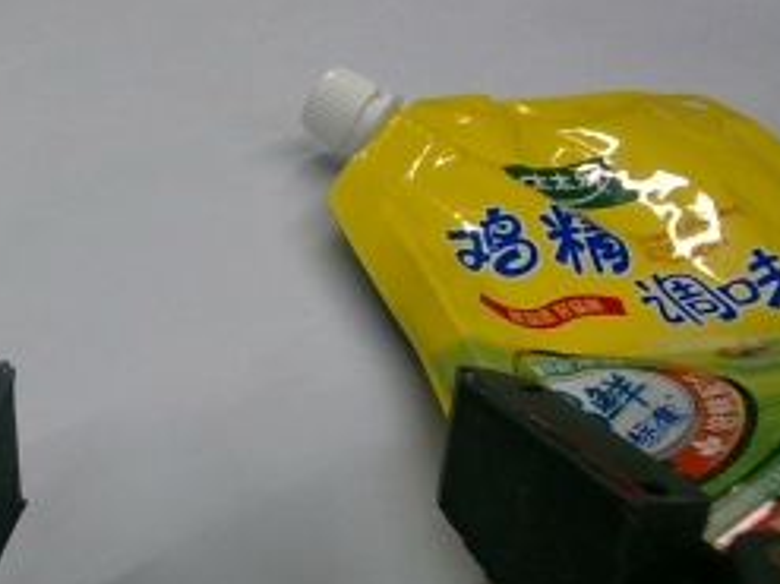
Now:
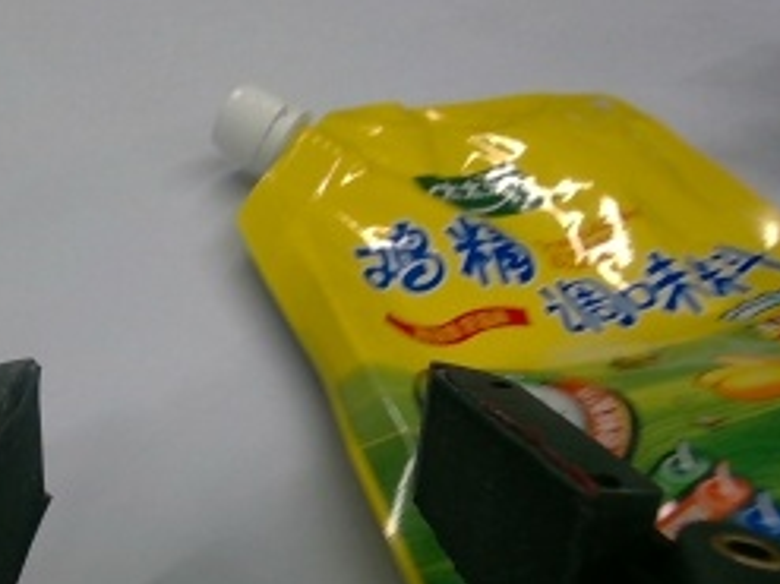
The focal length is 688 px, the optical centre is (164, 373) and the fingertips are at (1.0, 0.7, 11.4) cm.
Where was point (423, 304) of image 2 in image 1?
[516, 287]
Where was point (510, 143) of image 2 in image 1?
[601, 138]
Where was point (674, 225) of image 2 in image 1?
[776, 224]
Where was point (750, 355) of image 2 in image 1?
out of view
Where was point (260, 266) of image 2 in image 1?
[352, 243]
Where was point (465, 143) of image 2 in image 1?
[555, 136]
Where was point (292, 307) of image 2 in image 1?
[384, 283]
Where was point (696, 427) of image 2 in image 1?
out of view
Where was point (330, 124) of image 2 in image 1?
[418, 112]
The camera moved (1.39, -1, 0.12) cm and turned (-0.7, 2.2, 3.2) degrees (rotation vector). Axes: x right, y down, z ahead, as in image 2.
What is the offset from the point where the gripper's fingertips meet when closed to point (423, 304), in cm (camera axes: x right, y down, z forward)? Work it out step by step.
Match in image 1: (516, 287)
Lens distortion: small
Without the rotation = (516, 287) rotated by (0.7, -2.2, -3.2) degrees = (478, 262)
Shift in x = 478 - 423 = 55 px
Pixels from centre = 478 - 164 = 314 px
Depth = (focal length * move right - pixels from centre * move ahead) / shift = (688 * 1.39 - 314 * 0.12) / 55 = (956.32 - 37.68) / 55 = 918.64 / 55 = 16.7 cm
Right of the camera = (x - centre x) * depth / focal length = (423 - 164) * 16.7 / 688 = 6.3 cm
Down from the camera = (y - centre y) * depth / focal length = (304 - 373) * 16.7 / 688 = -1.7 cm
From the fingertips = (right, down, depth) - fingertips = (6.3, -1.7, 16.7) - (1.0, 0.7, 11.4) = (5.3, -2.4, 5.3) cm
Would closing now pinch that exact spot? no
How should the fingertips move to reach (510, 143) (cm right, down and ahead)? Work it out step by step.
Match in image 1: (601, 138)
Lens distortion: small
Without the rotation = (601, 138) rotated by (0.7, -2.2, -3.2) degrees = (553, 111)
Shift in x = 553 - 510 = 43 px
Pixels from centre = 553 - 164 = 389 px
Depth = (focal length * move right - pixels from centre * move ahead) / shift = (688 * 1.39 - 389 * 0.12) / 43 = (956.32 - 46.68) / 43 = 909.64 / 43 = 21.2 cm
Right of the camera = (x - centre x) * depth / focal length = (510 - 164) * 21.2 / 688 = 10.7 cm
Down from the camera = (y - centre y) * depth / focal length = (143 - 373) * 21.2 / 688 = -7.1 cm
From the fingertips = (right, down, depth) - fingertips = (10.7, -7.1, 21.2) - (1.0, 0.7, 11.4) = (9.7, -7.8, 9.8) cm
Would closing now pinch that exact spot? no
